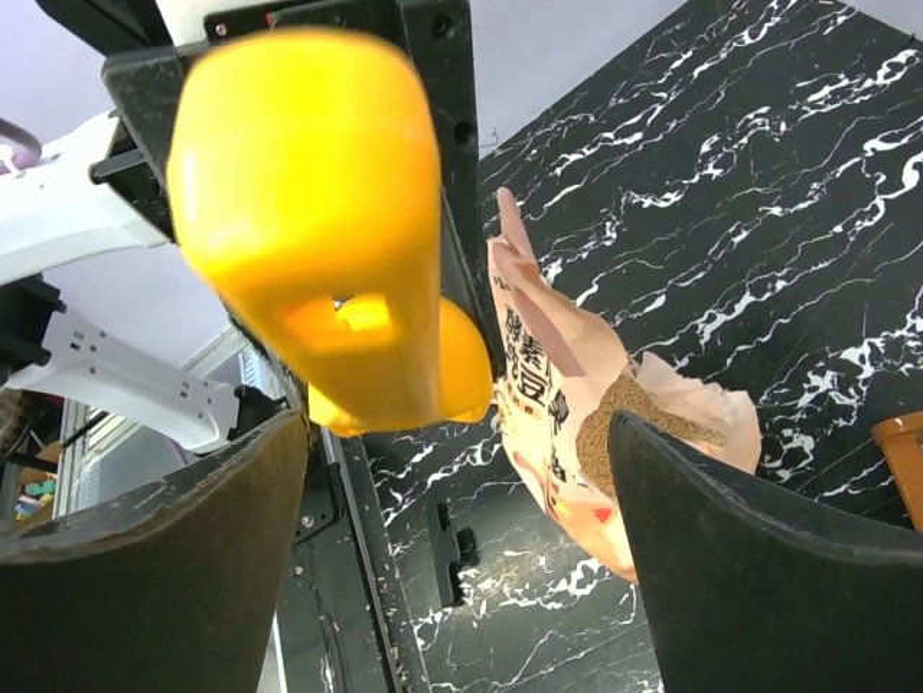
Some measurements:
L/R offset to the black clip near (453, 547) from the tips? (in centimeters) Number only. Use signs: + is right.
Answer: -1.1
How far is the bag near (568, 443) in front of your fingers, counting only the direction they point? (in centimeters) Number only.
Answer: 8.3
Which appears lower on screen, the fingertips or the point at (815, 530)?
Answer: the point at (815, 530)
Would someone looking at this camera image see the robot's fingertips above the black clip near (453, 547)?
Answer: yes
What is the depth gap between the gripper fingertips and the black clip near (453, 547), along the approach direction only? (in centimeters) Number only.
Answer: 12.7
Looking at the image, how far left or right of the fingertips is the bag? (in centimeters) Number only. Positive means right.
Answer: +5.9
